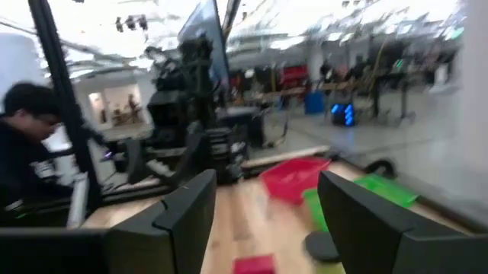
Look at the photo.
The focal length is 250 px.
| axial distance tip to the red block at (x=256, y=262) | 7in |
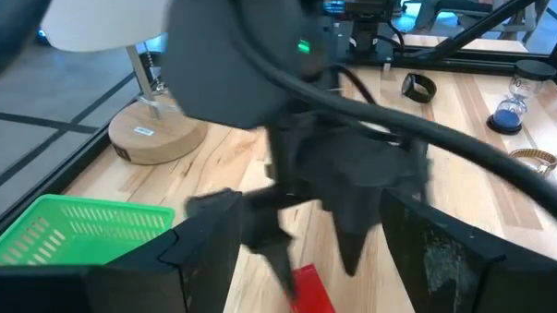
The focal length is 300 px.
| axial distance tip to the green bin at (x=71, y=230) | 7in |
